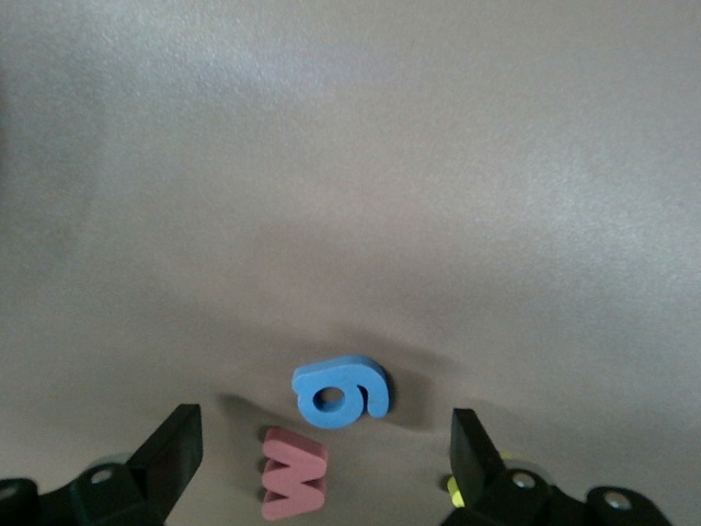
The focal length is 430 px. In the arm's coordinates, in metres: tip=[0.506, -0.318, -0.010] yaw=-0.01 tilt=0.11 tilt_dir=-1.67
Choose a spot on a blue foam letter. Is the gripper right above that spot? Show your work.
Blue foam letter: pixel (346, 373)
Spot straight below the gripper: (327, 428)
Offset right in the image ≈ 0.009 m
Offset up in the image ≈ 0.027 m
Image right, in the arm's axes = (cos(yaw), sin(yaw)) = (cos(-0.01), sin(-0.01)) = (1.000, -0.010)
Image up, in the arm's axes = (-sin(yaw), cos(yaw)) = (0.010, 1.000)
Move = offset right * image right + offset up * image up = 0.009 * (1.000, -0.010) + 0.027 * (0.010, 1.000) = (0.009, 0.027) m
Goal = tip + move = (0.506, -0.318) + (0.009, 0.027) = (0.515, -0.291) m
Distance to move = sqrt(0.009^2 + 0.027^2) = 0.028 m
Lined up (within 0.02 m)? 0.028 >= 0.02, so no
